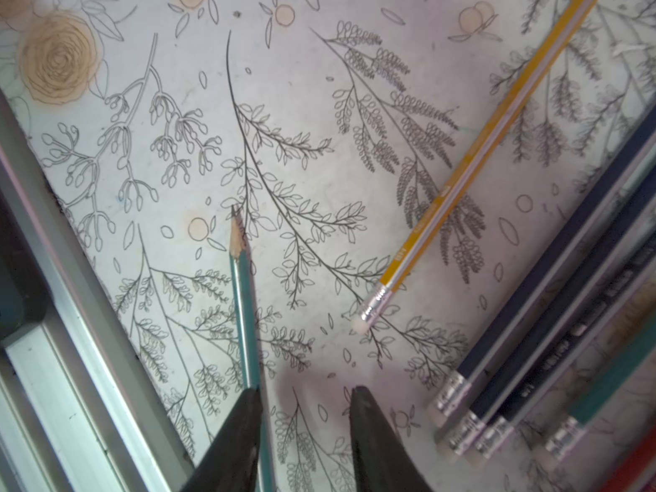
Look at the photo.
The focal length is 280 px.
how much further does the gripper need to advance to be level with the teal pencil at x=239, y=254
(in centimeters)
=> Approx. 4.1 centimetres.
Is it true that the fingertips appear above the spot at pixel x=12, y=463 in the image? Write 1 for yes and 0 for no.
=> 1.
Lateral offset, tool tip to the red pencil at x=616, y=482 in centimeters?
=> 11.1 centimetres to the right or so.
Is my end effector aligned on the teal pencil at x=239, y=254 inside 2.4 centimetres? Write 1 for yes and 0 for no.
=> 0
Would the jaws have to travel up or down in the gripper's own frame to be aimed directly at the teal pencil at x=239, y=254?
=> In the end effector's frame, pointing straight at the teal pencil at x=239, y=254 requires the gripper to move up.
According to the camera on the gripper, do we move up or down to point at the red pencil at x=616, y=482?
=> It has to go down to point at the red pencil at x=616, y=482.
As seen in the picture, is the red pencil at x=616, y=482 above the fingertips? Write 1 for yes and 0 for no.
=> 0.
